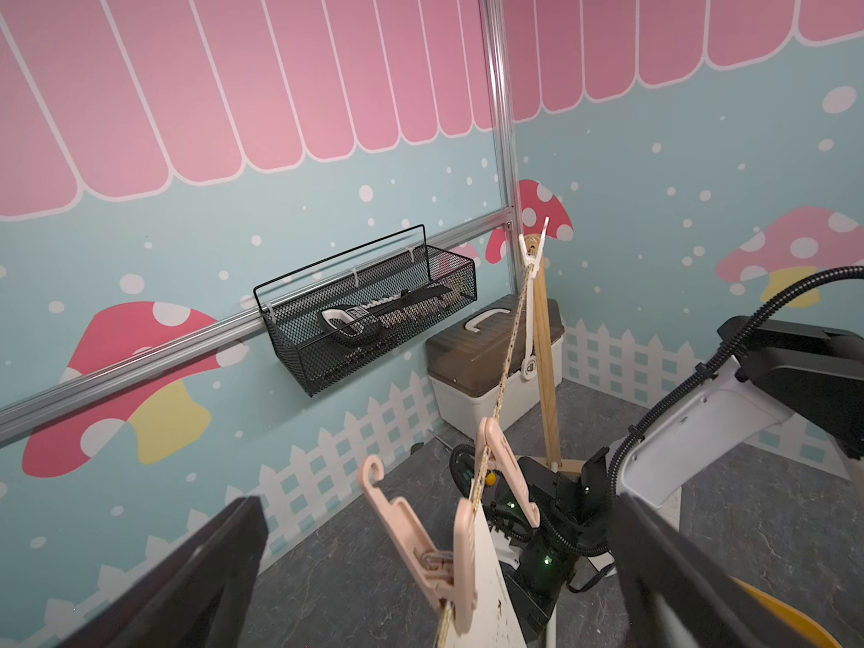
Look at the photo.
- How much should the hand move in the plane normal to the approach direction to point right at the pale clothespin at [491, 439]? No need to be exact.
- right 3 cm, down 6 cm
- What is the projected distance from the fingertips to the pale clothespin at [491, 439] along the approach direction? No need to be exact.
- 9 cm
